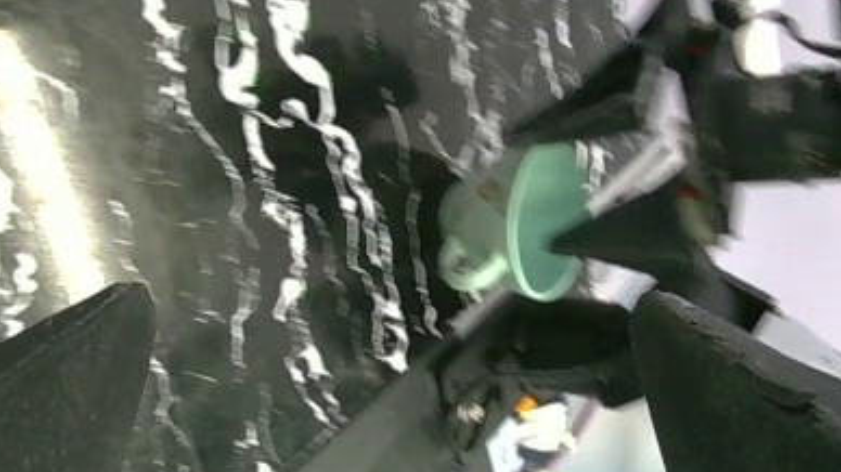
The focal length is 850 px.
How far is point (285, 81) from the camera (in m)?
0.393
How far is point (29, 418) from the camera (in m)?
0.099
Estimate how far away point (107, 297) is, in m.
0.128
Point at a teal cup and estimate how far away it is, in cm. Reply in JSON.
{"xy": [501, 217], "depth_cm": 44.6}
